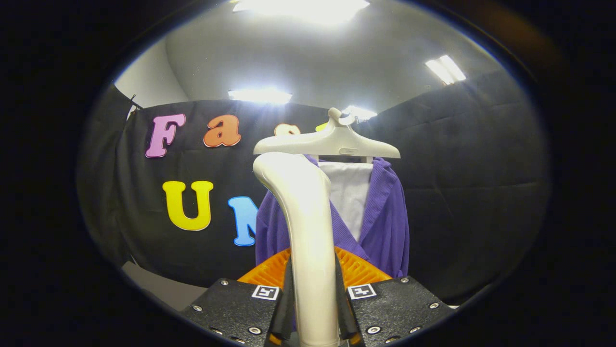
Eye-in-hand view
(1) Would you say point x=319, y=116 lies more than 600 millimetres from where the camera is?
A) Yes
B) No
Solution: A
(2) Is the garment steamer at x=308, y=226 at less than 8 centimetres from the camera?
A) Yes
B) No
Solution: B
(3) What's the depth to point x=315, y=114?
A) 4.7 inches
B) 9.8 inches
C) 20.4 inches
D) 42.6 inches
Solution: D
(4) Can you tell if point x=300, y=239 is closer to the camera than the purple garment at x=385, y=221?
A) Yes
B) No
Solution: A
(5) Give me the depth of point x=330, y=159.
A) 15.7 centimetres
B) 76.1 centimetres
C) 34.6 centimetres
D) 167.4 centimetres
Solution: C
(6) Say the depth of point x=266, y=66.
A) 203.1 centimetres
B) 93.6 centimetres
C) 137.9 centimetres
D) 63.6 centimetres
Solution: C
